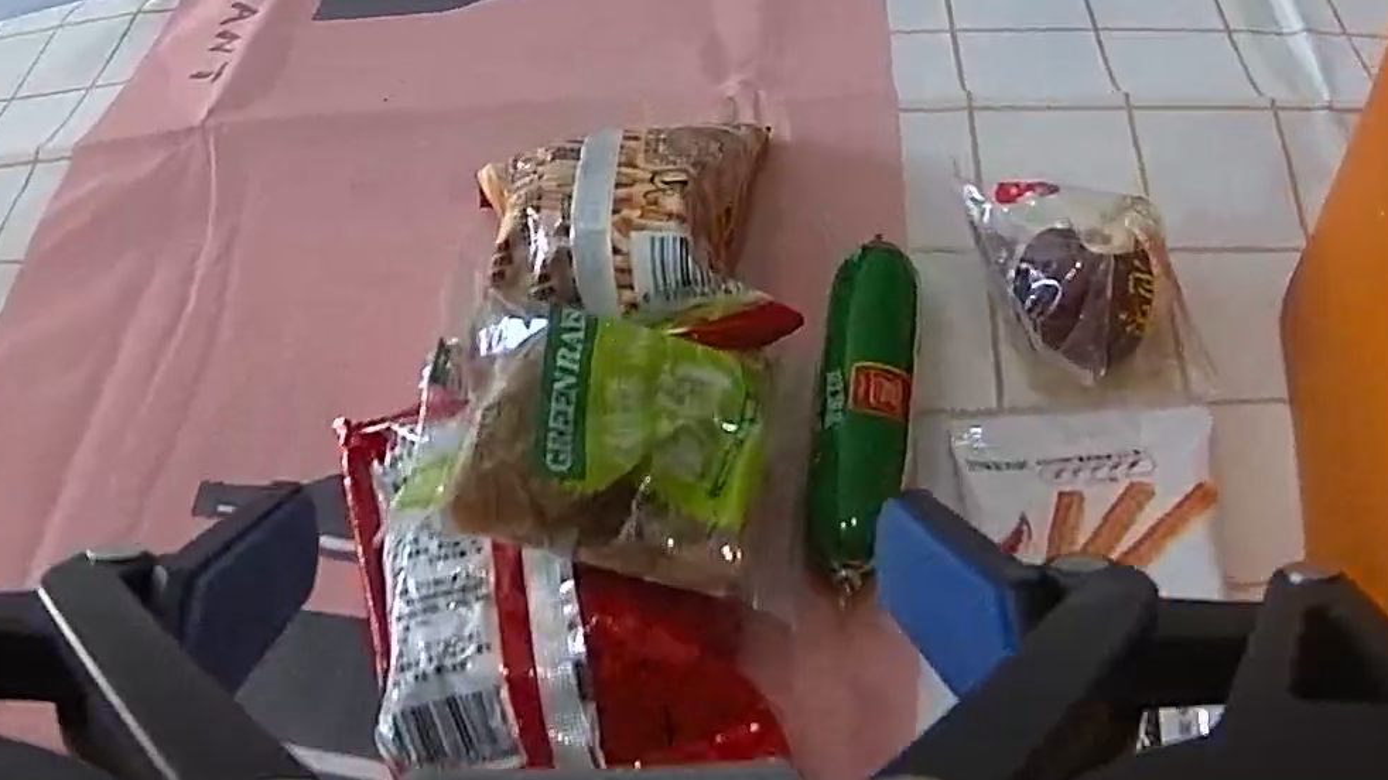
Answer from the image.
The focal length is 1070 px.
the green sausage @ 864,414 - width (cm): 2.2
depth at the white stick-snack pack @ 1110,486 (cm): 21.8
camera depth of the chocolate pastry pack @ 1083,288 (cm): 22.8
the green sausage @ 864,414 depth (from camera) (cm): 23.0
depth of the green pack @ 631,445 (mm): 200
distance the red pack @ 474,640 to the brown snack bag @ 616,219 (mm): 98
